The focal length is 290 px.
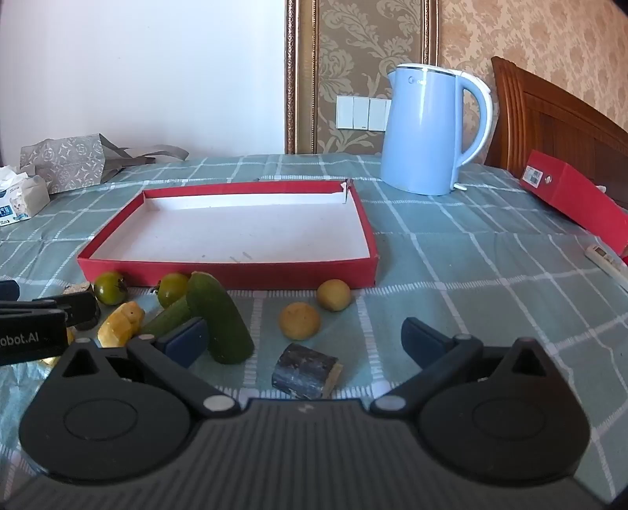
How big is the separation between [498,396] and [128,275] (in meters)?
0.30

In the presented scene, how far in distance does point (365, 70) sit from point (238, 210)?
1.790ft

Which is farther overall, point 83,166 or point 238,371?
point 83,166

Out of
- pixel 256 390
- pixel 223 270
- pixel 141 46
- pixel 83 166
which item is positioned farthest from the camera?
pixel 141 46

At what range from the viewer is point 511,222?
1.365 feet

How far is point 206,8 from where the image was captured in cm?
59.9

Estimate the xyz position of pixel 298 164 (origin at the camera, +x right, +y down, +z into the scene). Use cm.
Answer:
(-1.2, -18.0, 61.7)

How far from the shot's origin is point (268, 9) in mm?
620

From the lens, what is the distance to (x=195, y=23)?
621 mm

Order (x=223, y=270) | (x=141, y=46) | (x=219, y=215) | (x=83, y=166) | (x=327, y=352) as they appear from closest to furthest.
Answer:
(x=327, y=352), (x=223, y=270), (x=219, y=215), (x=83, y=166), (x=141, y=46)

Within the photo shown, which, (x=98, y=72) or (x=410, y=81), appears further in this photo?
(x=98, y=72)

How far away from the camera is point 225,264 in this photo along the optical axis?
0.824 feet

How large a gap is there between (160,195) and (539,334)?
0.53m

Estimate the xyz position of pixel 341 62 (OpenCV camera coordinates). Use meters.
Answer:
(0.097, -0.479, 0.643)

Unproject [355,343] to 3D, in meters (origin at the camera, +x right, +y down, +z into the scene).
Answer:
(0.041, 0.076, 0.221)

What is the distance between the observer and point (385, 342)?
22.2 cm

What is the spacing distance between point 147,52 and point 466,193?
946 mm

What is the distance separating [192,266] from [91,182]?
48.9cm

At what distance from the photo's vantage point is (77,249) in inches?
12.61

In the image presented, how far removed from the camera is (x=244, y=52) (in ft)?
2.26

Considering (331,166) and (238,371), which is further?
(331,166)

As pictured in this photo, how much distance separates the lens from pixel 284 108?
697 mm

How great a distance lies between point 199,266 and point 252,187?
19.4cm
